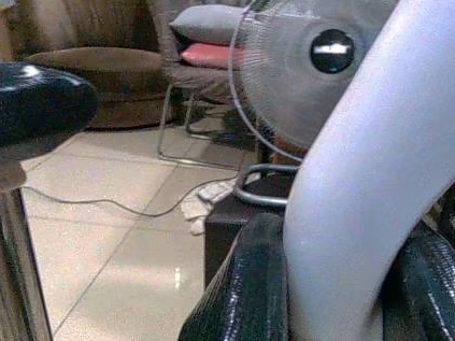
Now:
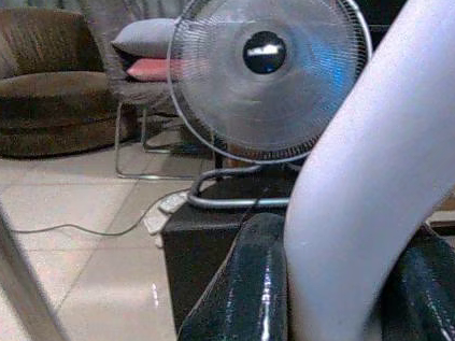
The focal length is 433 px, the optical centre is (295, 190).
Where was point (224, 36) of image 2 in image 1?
[291, 30]
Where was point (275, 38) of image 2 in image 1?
[345, 37]
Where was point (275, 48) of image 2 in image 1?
[344, 48]
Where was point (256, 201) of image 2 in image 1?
hidden
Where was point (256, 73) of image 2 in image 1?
[320, 71]
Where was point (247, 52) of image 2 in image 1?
[314, 49]
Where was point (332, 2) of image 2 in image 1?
hidden
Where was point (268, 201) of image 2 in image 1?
hidden
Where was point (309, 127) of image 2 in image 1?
hidden
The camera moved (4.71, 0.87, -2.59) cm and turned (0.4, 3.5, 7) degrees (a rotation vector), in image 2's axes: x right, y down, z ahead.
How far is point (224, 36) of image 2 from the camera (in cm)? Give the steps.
Same point in image 1: (291, 30)
Lens distortion: small
Without the rotation = (291, 30) rotated by (-0.4, -3.5, -7) degrees = (245, 36)
Parallax in x = 245 - 224 = 21 px
Pixels from centre = 245 - 295 = -50 px
Depth = (focal length * move right - pixels from centre * move ahead) / parallax = (433 * 4.71 - (-50) * (-2.59)) / 21 = (2039.43 - 129.5) / 21 = 1909.93 / 21 = 90.9 cm
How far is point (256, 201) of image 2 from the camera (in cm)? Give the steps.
Same point in image 1: hidden, so can't triangulate
Depth by eye ~ 93.0 cm
